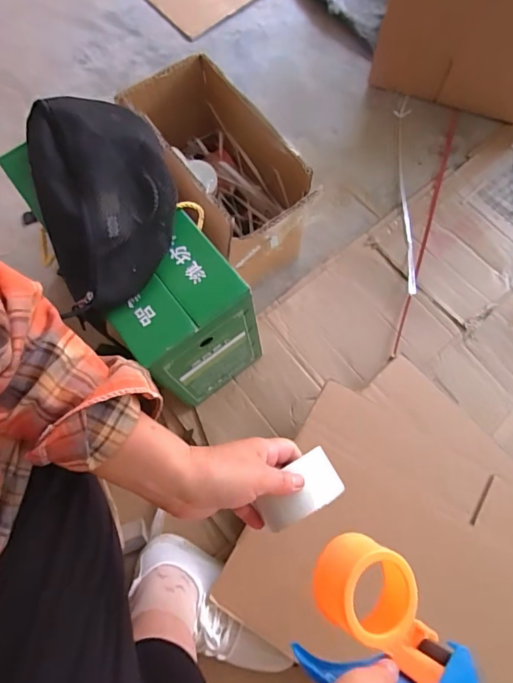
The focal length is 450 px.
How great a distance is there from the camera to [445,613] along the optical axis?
0.586 m

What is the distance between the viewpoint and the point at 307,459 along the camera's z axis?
1.439 ft

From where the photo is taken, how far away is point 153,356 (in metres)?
0.471

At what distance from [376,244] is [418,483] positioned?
1.333 feet

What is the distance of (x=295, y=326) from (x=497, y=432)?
346 mm

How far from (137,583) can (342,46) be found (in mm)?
1097

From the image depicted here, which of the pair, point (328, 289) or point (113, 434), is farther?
point (328, 289)

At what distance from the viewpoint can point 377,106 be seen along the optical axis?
2.988 feet

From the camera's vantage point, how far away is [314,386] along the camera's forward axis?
0.722m

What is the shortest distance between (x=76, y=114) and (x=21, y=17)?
73.8 centimetres

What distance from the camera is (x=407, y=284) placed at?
2.526ft

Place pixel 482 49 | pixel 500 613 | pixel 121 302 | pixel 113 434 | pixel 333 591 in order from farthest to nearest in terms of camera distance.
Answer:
1. pixel 482 49
2. pixel 500 613
3. pixel 121 302
4. pixel 333 591
5. pixel 113 434

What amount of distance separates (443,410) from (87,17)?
1.084 meters

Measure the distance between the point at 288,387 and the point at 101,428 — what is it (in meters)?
0.415

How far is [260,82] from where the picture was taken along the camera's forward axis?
3.140 ft

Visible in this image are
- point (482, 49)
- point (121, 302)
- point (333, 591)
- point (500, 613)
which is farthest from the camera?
point (482, 49)

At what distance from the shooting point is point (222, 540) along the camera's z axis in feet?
2.247

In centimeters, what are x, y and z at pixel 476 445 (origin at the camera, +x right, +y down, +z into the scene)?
(31.0, 14.5, 64.5)

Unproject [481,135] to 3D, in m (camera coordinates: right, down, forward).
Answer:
(0.463, -0.424, 0.893)

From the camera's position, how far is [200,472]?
364 mm

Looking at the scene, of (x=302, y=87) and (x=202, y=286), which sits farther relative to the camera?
(x=302, y=87)

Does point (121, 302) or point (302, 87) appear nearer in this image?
point (121, 302)

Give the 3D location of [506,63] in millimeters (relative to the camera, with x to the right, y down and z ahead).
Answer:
(514, -572, 883)
